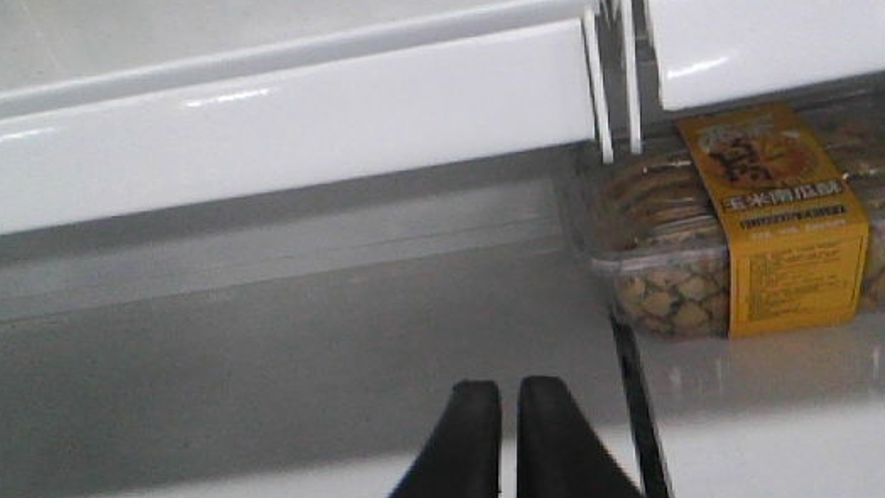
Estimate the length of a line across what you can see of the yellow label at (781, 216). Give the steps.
Actual size ≈ 7.5 cm
Endpoints: (723, 230), (857, 198)
Size in the image = sqrt((857 - 723)^2 + (230 - 198)^2) = 138 px
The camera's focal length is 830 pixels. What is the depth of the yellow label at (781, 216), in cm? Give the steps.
Distance = focal length * actual size / size in the image = 830 * 7.5 / 138 = 45.1 cm
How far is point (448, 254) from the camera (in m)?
0.66
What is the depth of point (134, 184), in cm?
21.3
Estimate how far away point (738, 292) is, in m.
0.47
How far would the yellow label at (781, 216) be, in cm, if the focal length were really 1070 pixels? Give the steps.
Distance = focal length * actual size / size in the image = 1070 * 7.5 / 138 = 58.2 cm
